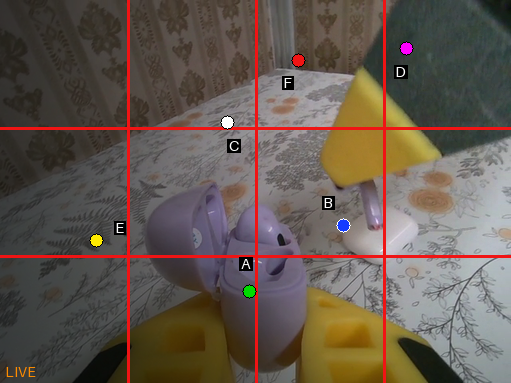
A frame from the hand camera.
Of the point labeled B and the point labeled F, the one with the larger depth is the point labeled F.
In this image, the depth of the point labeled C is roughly 52.1 cm.
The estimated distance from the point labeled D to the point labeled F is 76.9 cm.
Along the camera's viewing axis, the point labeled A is 6.4 cm out.
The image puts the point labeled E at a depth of 31.5 cm.
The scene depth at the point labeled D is 8.5 cm.
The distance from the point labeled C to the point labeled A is 48.0 cm.
